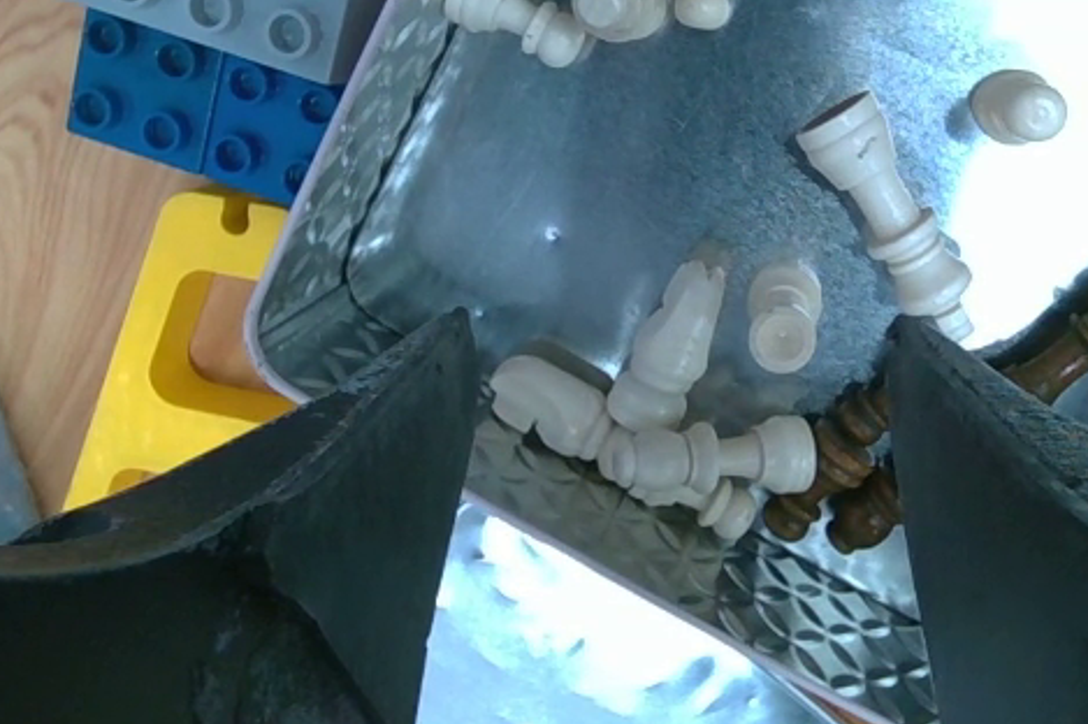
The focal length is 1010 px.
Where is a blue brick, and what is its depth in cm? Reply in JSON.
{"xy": [149, 73], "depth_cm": 21.3}
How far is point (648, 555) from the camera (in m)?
0.207
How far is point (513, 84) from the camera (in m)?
0.221
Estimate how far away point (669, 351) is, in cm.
21.3
